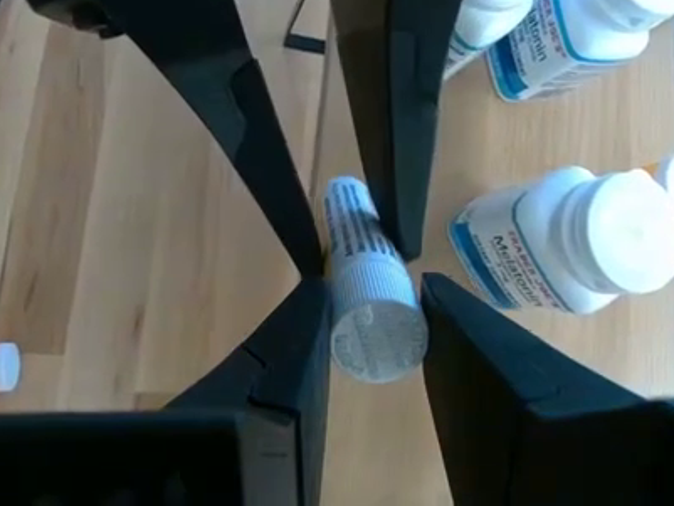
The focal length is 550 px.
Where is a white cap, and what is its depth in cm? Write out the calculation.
Pixel: (5, 353)
Endpoints: (6, 343), (6, 392)
Size in pixels = 392 - 343 = 49 px
Real size: about 2.9 cm
Distance = focal length * real size / size in pixels = 550 * 2.9 / 49 = 32.6 cm
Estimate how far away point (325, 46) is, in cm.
40.6
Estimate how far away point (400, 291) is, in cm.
9.7
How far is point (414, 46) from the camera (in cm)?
10.8
